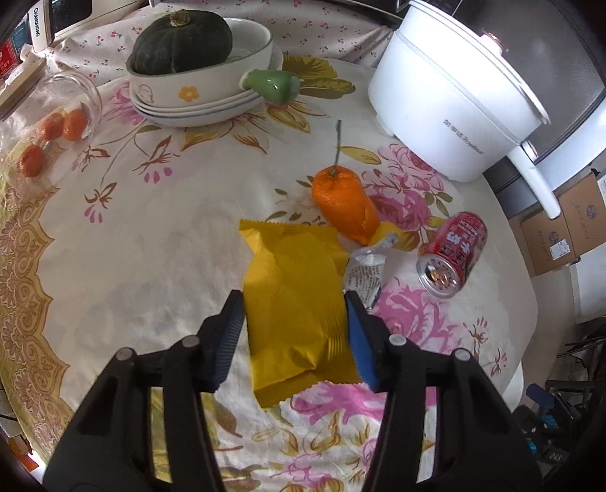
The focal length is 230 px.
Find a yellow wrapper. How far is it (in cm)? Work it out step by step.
Location: (293, 281)
Opposite edges: (246, 314), (344, 304)
Apparent size = √((344 - 246)² + (314 - 304)²) = 99 px
Actual size ≈ 4.9 cm
Distance = focal length × actual size / apparent size = 230 × 4.9 / 99 = 11.4 cm
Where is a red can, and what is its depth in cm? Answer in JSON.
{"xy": [447, 262], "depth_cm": 15.3}
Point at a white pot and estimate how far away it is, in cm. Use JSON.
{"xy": [442, 89], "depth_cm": 15.9}
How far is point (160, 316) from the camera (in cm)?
14.1
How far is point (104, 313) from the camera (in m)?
0.128
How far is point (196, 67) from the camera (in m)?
0.146
